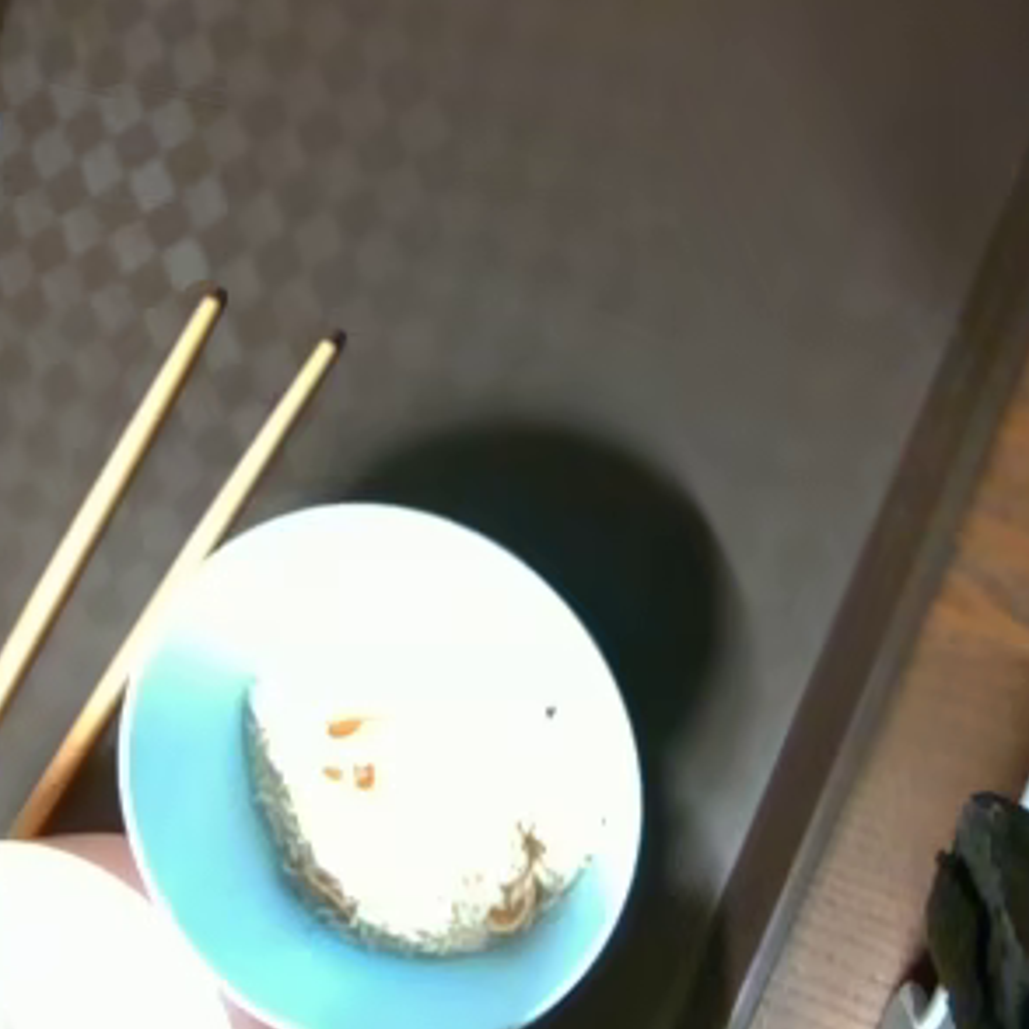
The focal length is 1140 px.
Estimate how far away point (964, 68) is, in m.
0.250
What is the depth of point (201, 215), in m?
0.309
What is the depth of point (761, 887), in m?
0.263
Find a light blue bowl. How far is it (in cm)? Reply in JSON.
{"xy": [369, 582], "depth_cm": 27.5}
